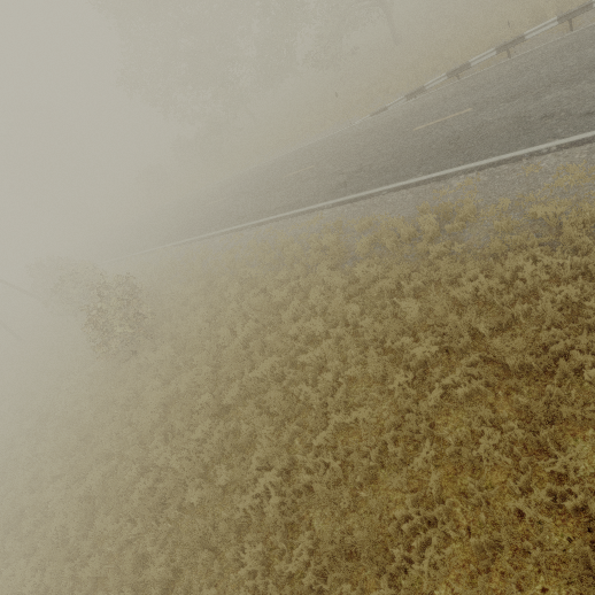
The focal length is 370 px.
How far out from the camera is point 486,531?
5.66m

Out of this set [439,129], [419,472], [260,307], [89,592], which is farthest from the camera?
[439,129]

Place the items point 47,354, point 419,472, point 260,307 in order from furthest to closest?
point 47,354 → point 260,307 → point 419,472

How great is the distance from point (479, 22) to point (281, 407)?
891 inches

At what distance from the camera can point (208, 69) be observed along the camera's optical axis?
1070 inches

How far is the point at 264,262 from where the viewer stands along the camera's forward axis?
14.9 meters

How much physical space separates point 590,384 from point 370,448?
388 cm

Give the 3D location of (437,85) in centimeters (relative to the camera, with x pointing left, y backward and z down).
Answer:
(-652, -1719, -999)

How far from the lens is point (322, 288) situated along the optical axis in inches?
450

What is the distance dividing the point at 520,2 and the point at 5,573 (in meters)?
30.6

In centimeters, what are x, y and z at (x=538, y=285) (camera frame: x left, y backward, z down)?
(-493, -783, -27)

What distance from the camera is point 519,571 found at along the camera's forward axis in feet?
17.4

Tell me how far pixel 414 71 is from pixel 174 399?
2000 cm

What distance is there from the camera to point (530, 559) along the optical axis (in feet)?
16.9

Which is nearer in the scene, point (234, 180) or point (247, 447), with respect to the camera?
point (247, 447)

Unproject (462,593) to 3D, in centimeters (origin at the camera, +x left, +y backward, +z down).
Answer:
(-217, -518, 390)

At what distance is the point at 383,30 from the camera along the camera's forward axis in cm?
3061

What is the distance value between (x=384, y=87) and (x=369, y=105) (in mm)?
1700

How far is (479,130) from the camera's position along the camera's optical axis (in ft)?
40.4

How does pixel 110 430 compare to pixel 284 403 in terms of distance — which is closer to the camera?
pixel 284 403

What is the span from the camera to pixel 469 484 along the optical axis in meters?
5.93

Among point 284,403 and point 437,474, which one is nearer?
point 437,474
